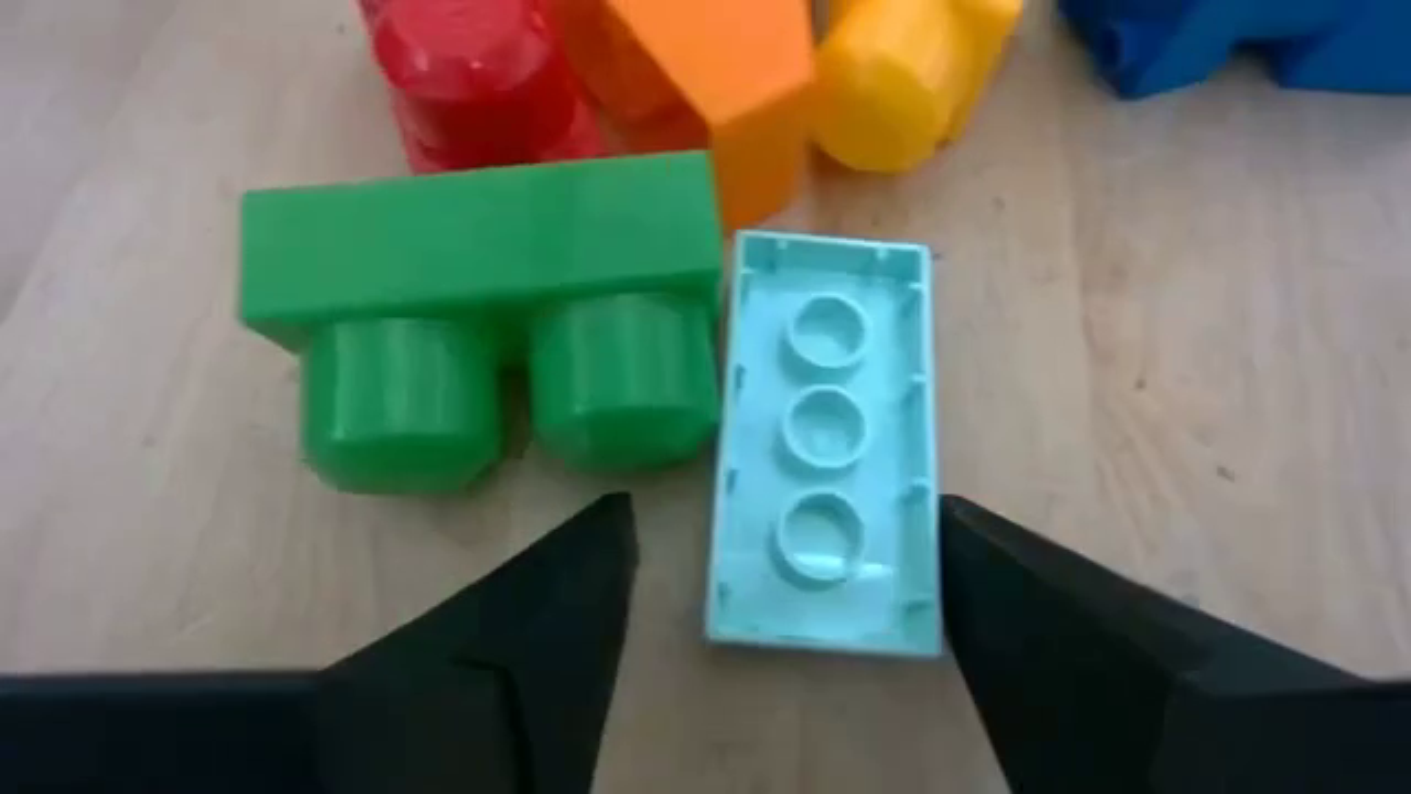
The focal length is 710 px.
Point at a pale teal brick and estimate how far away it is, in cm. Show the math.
Pixel: (821, 444)
Endpoints: (821, 649), (853, 238)
Span in the image = √((853 - 821)² + (649 - 238)²) = 412 px
Physical span ≈ 6.1 cm
Distance = focal length × physical span / span in the image = 710 × 6.1 / 412 = 10.5 cm
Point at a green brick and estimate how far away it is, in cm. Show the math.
Pixel: (488, 298)
Endpoints: (284, 347), (719, 306)
Span in the image = √((719 - 284)² + (347 - 306)²) = 437 px
Physical span ≈ 5.8 cm
Distance = focal length × physical span / span in the image = 710 × 5.8 / 437 = 9.4 cm
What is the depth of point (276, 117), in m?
0.133
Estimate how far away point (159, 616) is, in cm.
10.1
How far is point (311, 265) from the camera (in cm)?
8.9
